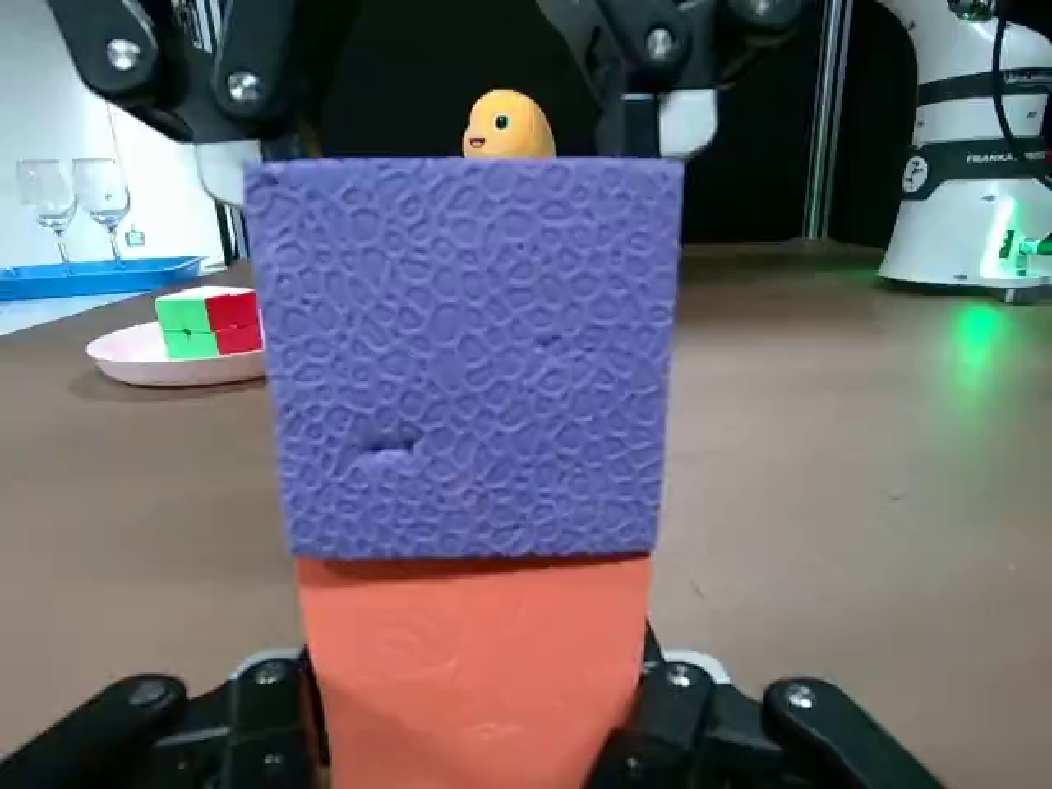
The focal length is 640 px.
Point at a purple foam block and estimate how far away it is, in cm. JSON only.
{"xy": [469, 311], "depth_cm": 8.3}
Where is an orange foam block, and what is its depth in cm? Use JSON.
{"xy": [472, 674], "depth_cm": 10.1}
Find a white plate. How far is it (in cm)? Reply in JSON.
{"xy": [140, 369], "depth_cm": 42.1}
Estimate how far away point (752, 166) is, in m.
1.280
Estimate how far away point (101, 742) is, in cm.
8.8
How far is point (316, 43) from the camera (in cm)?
11.5
